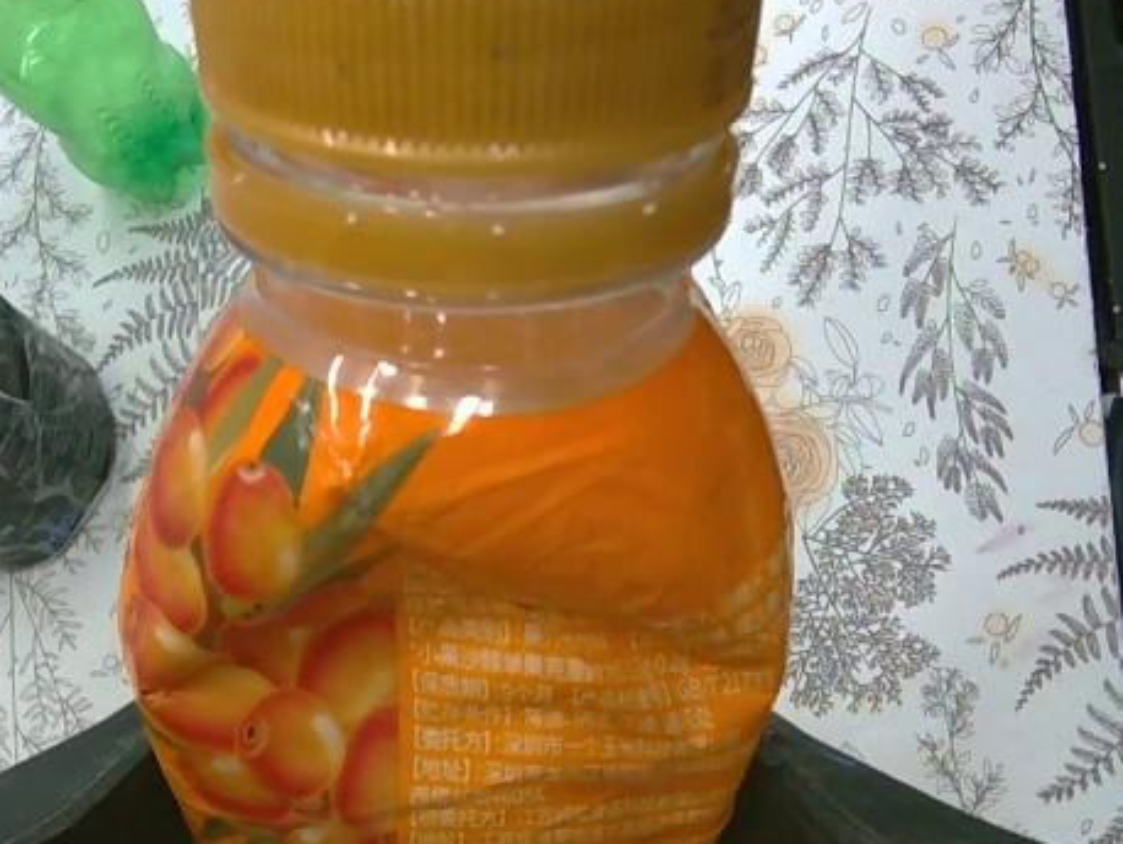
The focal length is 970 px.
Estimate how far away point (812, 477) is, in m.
0.335
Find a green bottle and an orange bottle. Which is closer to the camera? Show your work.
Green bottle: at (62, 38), depth ≈ 31.4 cm
Orange bottle: at (454, 592), depth ≈ 7.8 cm
Comparison: 7.8 < 31.4
Closer to the camera: orange bottle
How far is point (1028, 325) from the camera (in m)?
0.330
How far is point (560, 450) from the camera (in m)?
0.072
